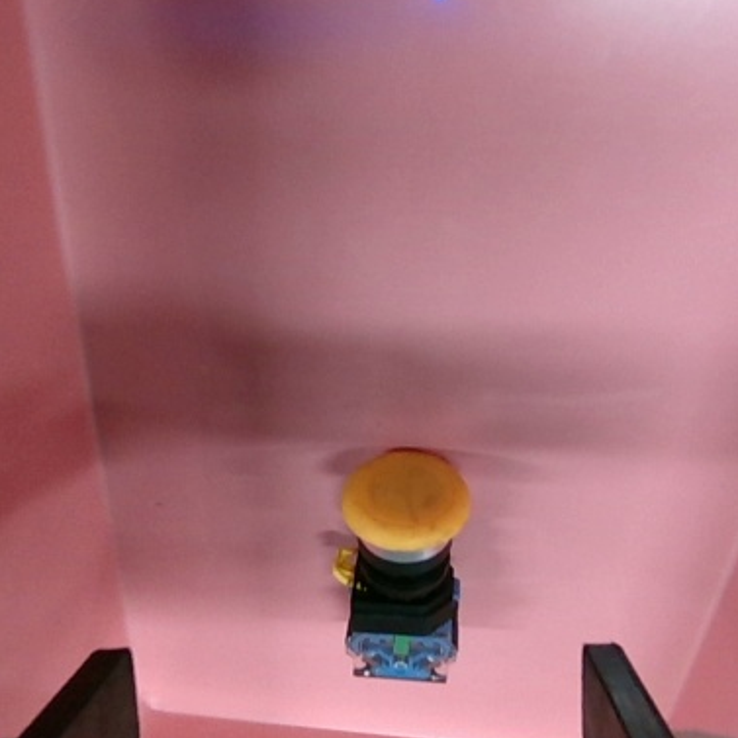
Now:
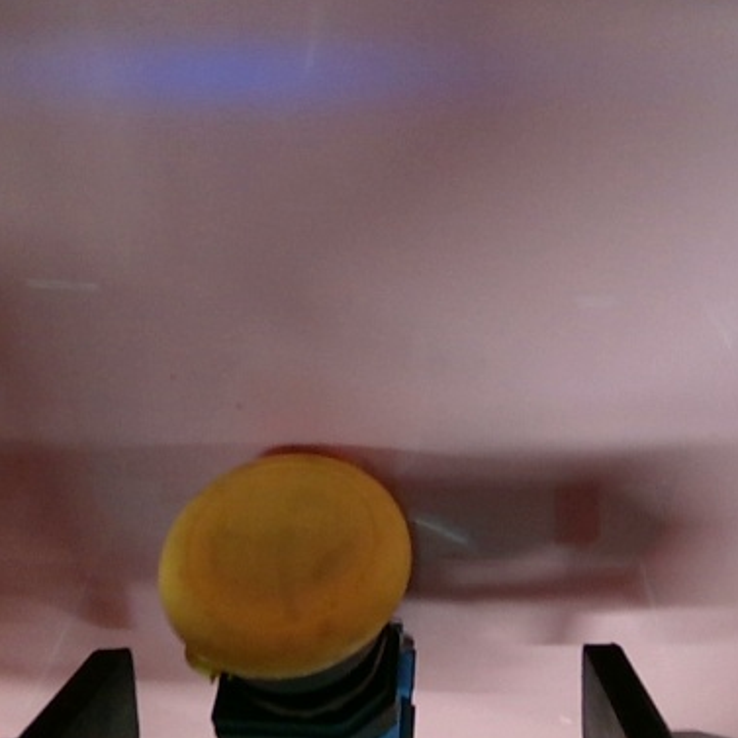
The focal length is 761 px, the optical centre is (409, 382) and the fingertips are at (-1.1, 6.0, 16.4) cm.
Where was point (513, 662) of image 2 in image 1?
[519, 602]
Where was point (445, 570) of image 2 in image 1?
[481, 538]
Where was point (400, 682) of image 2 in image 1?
[455, 597]
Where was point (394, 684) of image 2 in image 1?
[452, 591]
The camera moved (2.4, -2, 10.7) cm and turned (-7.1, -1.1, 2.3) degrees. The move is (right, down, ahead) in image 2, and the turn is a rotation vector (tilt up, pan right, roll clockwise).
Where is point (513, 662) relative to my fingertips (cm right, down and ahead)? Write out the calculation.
In image 1: (519, 602)
Lens distortion: small
Without the rotation = (519, 602) rotated by (7.1, 1.1, -2.3) degrees = (537, 499)
Disparity in y = 499 - 662 = -163 px
Pixels from centre = 499 - 382 = 117 px
Depth = (focal length · move down - pixels from centre · move ahead) / disparity = (761 · (-2) - 117 · 10.7) / (-163) = (-1522 - 1251.9) / (-163) = -2773.9 / (-163) = 17.0 cm
Right of the camera = (x - centre x) · depth / focal length = (513 - 409) · 17.0 / 761 = 2.3 cm
Down from the camera = (y - centre y) · depth / focal length = (662 - 382) · 17.0 / 761 = 6.3 cm
Offset = (right, down, depth) - fingertips = (2.3, 6.3, 17.0) - (-1.1, 6.0, 16.4) = (3.4, 0.3, 0.6) cm
Would the fingertips close on that exact spot? maybe
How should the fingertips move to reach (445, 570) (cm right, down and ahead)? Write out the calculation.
In image 1: (481, 538)
Lens distortion: small
Without the rotation = (481, 538) rotated by (7.1, 1.1, -2.3) degrees = (499, 439)
Disparity in y = 439 - 570 = -131 px
Pixels from centre = 439 - 382 = 57 px
Depth = (focal length · move down - pixels from centre · move ahead) / disparity = (761 · (-2) - 57 · 10.7) / (-131) = (-1522 - 609.9) / (-131) = -2131.9 / (-131) = 16.3 cm
Right of the camera = (x - centre x) · depth / focal length = (445 - 409) · 16.3 / 761 = 0.8 cm
Down from the camera = (y - centre y) · depth / focal length = (570 - 382) · 16.3 / 761 = 4.0 cm
Offset = (right, down, depth) - fingertips = (0.8, 4.0, 16.3) - (-1.1, 6.0, 16.4) = (1.9, -2.0, -0.1) cm
Would the fingertips close on that exact spot? no
